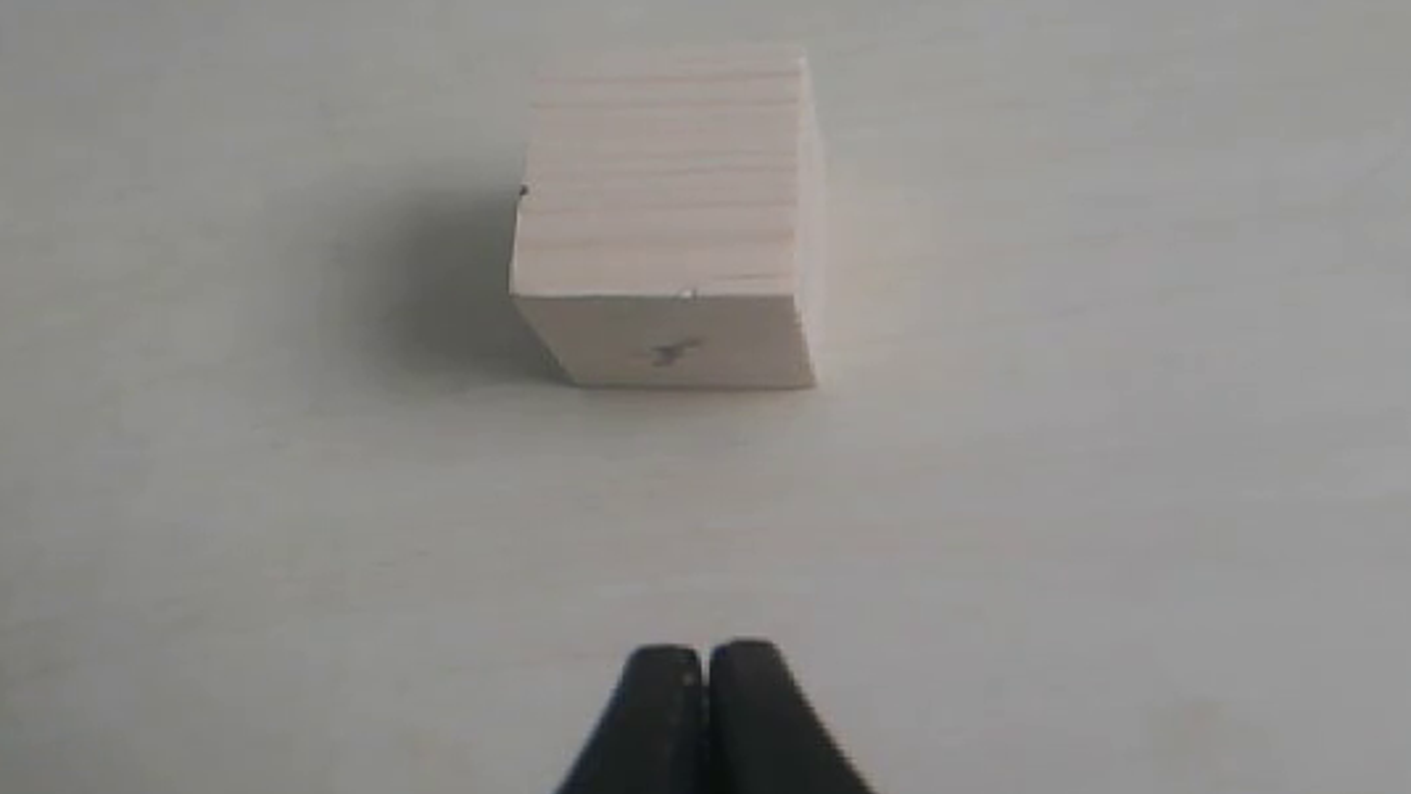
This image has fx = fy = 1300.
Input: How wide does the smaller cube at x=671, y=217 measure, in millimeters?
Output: 52 millimeters
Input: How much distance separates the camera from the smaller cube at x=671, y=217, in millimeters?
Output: 225 millimeters
